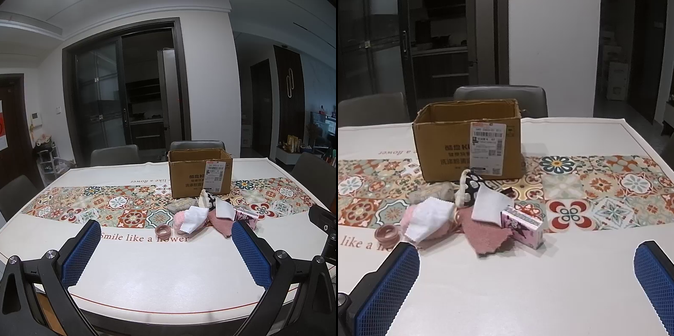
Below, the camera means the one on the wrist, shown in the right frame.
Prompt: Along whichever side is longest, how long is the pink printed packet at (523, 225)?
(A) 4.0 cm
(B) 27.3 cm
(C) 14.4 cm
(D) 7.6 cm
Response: D

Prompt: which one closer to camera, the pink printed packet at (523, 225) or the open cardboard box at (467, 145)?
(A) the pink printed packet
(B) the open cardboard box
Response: A

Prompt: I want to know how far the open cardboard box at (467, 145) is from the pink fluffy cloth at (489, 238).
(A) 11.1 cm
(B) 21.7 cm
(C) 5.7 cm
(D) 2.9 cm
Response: B

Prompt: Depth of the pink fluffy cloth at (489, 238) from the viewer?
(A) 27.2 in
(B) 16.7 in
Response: B

